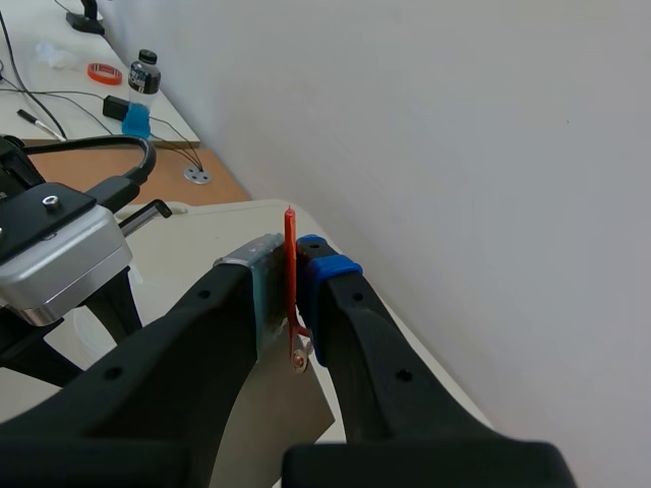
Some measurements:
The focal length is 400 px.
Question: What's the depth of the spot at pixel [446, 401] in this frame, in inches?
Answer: 2.4 inches

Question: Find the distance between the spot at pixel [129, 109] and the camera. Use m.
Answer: 1.010 meters

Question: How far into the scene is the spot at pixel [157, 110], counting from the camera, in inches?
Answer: 46.4 inches

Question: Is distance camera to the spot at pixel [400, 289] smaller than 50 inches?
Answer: yes

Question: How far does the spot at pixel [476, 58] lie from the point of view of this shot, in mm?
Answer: 609 millimeters

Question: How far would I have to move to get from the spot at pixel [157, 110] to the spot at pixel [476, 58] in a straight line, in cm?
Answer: 94.3 centimeters

